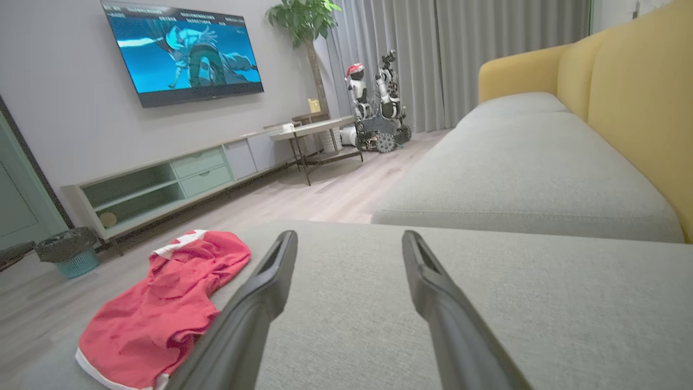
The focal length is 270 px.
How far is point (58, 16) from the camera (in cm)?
155.4
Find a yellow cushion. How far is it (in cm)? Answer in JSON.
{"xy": [641, 96], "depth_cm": 60.5}
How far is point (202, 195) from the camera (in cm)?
208.4
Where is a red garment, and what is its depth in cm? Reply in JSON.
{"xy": [138, 350], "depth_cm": 28.1}
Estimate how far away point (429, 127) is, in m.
3.57
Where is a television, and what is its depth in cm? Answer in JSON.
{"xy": [186, 49], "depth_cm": 219.3}
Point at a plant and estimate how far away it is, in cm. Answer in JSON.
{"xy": [304, 17], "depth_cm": 294.6}
